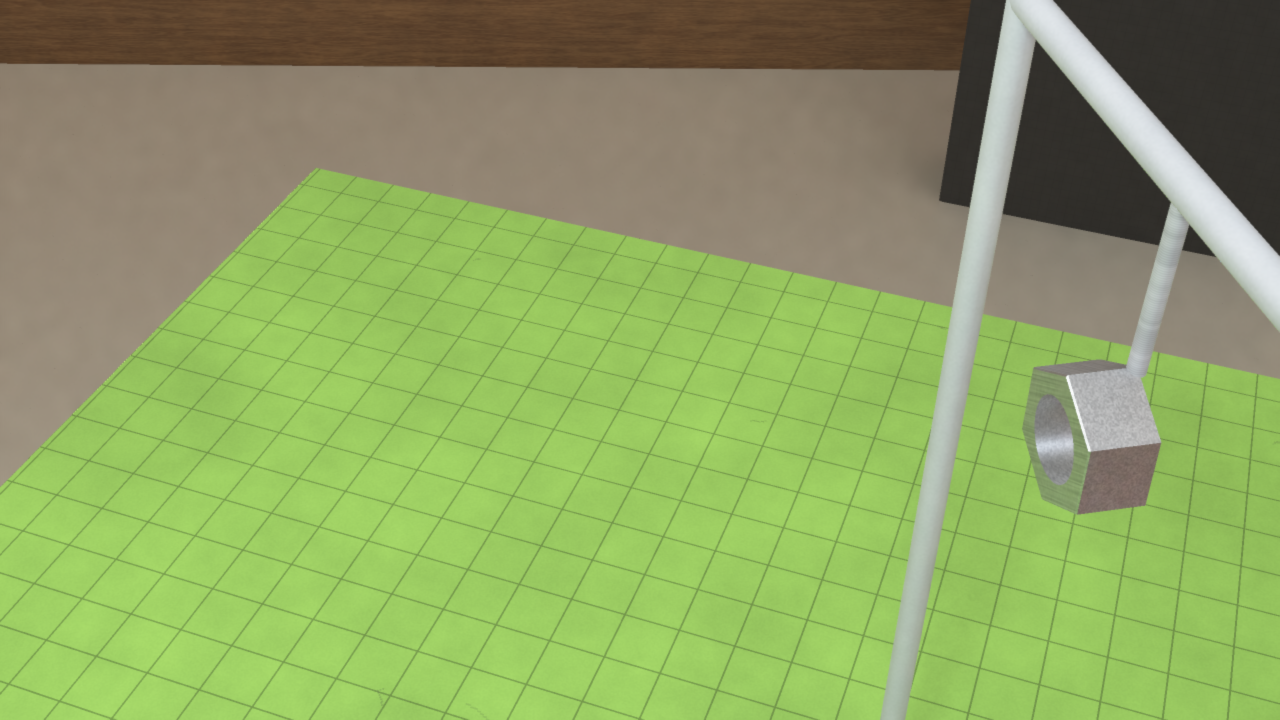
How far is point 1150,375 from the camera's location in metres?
0.668

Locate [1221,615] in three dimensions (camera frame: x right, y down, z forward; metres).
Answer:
(0.212, 0.093, 0.563)

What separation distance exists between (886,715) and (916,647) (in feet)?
0.102

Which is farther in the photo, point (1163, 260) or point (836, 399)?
point (836, 399)

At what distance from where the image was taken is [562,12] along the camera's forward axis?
239.9 cm

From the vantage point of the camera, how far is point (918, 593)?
0.414m

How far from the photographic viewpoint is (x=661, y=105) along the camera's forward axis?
2372mm

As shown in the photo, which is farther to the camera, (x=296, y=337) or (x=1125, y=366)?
(x=296, y=337)

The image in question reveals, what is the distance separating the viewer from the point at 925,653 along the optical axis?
21.55 inches

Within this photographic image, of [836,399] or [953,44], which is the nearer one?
[836,399]

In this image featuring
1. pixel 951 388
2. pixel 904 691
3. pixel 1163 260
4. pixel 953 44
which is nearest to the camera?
pixel 1163 260

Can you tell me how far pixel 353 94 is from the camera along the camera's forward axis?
93.99 inches

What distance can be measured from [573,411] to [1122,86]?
39.6cm

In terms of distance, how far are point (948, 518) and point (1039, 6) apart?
33.1cm

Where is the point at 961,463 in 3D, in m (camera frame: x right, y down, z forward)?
(0.130, 0.042, 0.624)

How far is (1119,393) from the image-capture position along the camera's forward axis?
277 millimetres

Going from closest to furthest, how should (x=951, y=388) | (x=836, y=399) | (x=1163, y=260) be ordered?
(x=1163, y=260) → (x=951, y=388) → (x=836, y=399)

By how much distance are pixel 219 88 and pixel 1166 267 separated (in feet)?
7.533

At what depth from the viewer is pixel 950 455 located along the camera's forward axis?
382mm

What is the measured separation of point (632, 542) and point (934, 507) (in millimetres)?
212

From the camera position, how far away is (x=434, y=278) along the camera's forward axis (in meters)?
0.717

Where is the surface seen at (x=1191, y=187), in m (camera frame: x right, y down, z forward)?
(0.089, -0.028, 0.249)

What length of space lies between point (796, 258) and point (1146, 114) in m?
1.804
